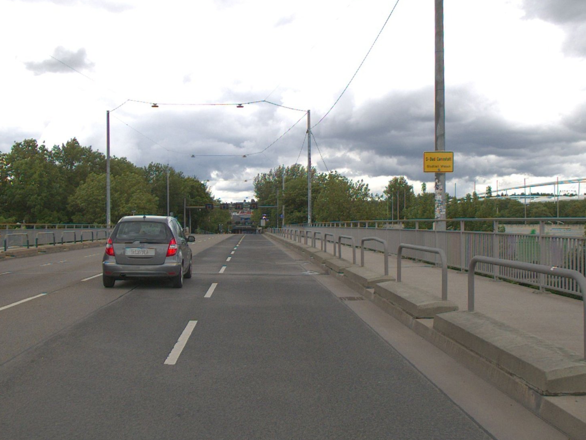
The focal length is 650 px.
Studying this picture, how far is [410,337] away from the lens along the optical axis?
28.3 feet

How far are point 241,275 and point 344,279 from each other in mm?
2943

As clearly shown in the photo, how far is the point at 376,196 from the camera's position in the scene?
65.5 m

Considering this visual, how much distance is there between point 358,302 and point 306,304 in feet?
3.44

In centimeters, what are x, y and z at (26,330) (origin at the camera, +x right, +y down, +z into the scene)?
(-353, 139, 848)

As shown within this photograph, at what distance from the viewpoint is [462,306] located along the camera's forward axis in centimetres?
943

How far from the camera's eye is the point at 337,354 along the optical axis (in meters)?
7.41

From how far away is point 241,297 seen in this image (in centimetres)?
1249

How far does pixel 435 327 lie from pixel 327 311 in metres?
2.70

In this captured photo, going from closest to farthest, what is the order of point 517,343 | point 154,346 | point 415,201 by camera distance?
point 517,343 < point 154,346 < point 415,201

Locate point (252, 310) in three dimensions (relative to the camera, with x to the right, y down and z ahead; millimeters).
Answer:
(-679, 1445, 10886)

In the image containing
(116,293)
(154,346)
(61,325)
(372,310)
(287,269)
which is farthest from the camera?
(287,269)

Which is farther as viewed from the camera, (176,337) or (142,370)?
(176,337)

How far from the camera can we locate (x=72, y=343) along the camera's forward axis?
25.3 feet

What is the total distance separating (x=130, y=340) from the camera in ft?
26.2

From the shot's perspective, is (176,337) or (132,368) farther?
(176,337)

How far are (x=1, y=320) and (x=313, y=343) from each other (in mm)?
4646

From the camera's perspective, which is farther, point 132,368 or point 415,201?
point 415,201

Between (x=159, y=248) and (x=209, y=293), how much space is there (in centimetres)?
141

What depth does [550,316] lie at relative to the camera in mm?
9111

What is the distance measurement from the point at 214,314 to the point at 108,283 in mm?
4272

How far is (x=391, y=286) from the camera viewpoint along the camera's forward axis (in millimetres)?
11565

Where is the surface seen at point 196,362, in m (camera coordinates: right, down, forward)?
(-1.03, 1.44, 6.88)
